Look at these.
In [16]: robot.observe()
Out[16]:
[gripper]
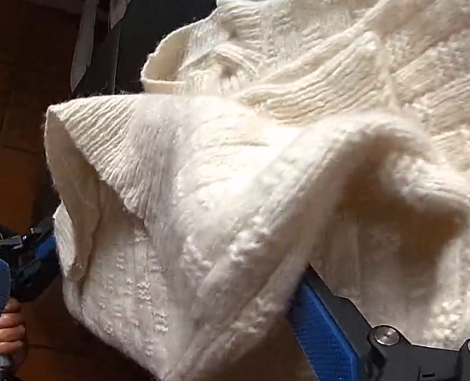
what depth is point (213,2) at Its depth is about 279 mm.
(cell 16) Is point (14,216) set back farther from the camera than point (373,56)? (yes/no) yes
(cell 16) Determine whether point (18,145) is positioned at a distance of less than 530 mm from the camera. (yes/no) no
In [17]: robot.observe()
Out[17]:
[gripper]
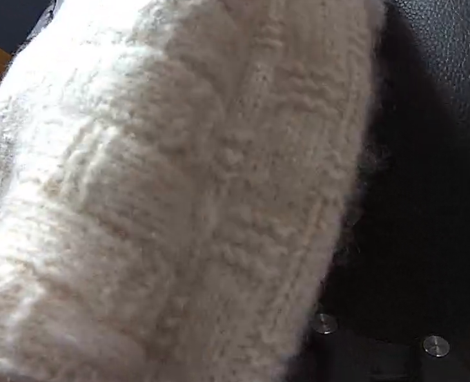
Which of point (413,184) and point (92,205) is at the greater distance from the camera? Farther: point (413,184)
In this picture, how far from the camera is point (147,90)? That's 67 mm.
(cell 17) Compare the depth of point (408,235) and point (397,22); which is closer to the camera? Looks like point (408,235).
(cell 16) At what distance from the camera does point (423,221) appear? It's 108 mm away.
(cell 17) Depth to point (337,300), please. 124 mm, roughly.
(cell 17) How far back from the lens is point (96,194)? Roughly 64 mm.
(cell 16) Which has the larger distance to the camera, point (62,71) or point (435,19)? Looks like point (62,71).
